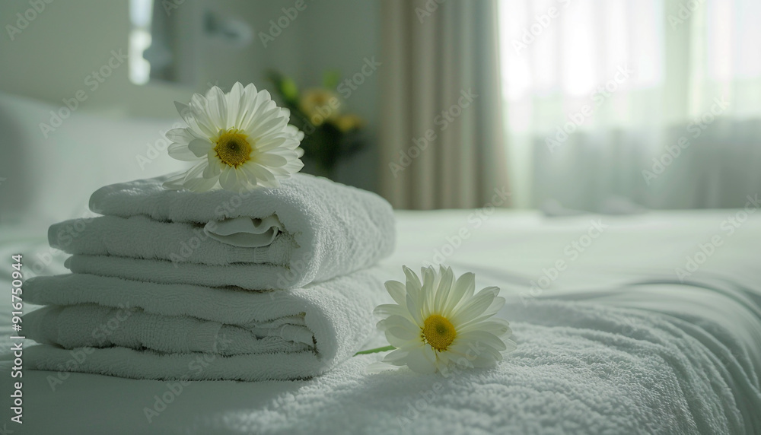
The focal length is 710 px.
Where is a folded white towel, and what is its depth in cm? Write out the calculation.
Pixel: (197, 326)
Endpoints: (27, 329), (374, 326)
Apparent size = √((374 − 27)² + (329 − 326)²) = 347 px
Real size ≈ 28.1 cm
Distance = focal length × real size ÷ apparent size = 710 × 28.1 ÷ 347 = 57.5 cm
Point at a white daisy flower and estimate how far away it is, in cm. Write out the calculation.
Pixel: (443, 322)
Endpoints: (376, 312), (510, 333)
Apparent size = √((510 − 376)² + (333 − 312)²) = 136 px
Real size ≈ 10.6 cm
Distance = focal length × real size ÷ apparent size = 710 × 10.6 ÷ 136 = 55.3 cm
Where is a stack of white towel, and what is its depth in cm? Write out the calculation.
Pixel: (212, 284)
Endpoints: (27, 314), (392, 250)
Apparent size = √((392 − 27)² + (314 − 250)²) = 371 px
Real size ≈ 30.3 cm
Distance = focal length × real size ÷ apparent size = 710 × 30.3 ÷ 371 = 58.0 cm
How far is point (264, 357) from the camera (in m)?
0.56
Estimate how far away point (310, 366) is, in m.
0.55
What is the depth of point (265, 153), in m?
0.60
